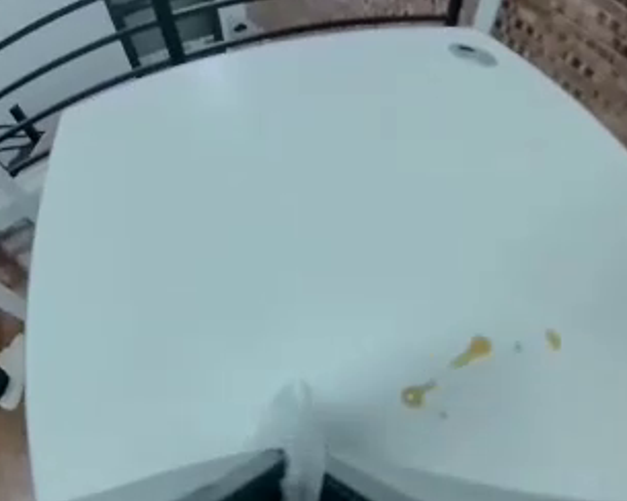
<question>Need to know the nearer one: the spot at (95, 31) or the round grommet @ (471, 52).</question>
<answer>The round grommet @ (471, 52)</answer>
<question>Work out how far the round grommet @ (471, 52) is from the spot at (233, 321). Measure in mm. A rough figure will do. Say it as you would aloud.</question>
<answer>Four hundred fifty millimetres</answer>
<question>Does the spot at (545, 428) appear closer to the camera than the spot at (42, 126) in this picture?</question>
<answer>Yes</answer>
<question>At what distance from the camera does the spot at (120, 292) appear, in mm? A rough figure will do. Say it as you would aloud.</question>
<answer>One hundred sixty-eight millimetres</answer>
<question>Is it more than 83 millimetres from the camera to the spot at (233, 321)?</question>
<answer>Yes</answer>
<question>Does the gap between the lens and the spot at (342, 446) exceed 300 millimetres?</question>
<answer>No</answer>
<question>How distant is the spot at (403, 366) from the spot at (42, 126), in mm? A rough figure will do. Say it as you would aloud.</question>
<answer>Five thousand five hundred sixty-six millimetres</answer>
